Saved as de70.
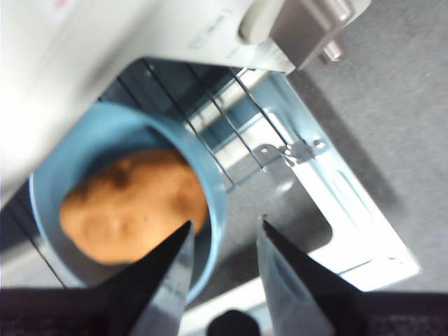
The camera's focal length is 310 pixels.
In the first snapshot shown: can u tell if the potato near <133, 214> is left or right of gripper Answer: Should be left.
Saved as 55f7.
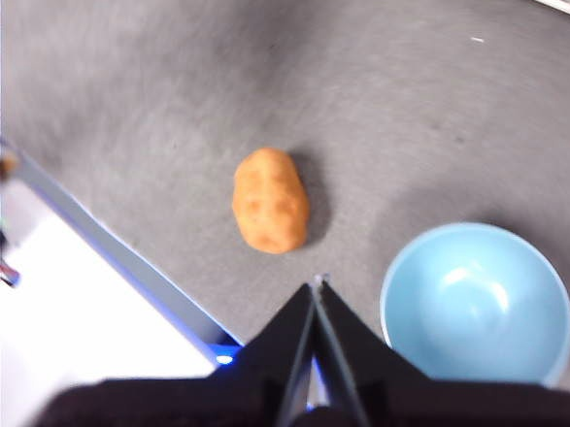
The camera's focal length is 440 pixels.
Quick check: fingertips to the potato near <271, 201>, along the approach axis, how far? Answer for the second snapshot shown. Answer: Roughly 22.3 cm.
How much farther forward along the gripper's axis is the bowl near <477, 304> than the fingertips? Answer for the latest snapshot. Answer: That'd be 17.8 cm.
